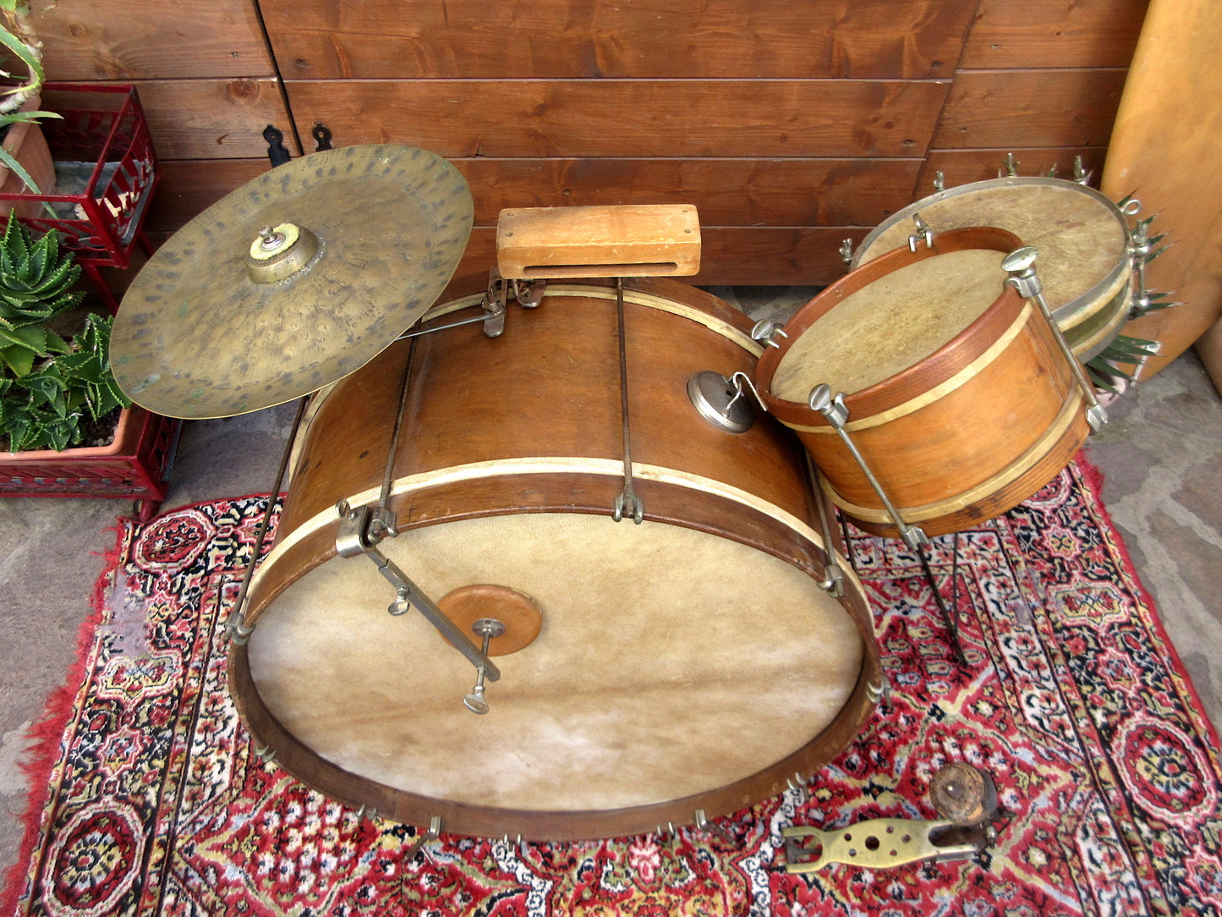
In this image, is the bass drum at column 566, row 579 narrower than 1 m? Yep.
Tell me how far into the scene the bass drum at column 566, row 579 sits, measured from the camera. 1.076 m.
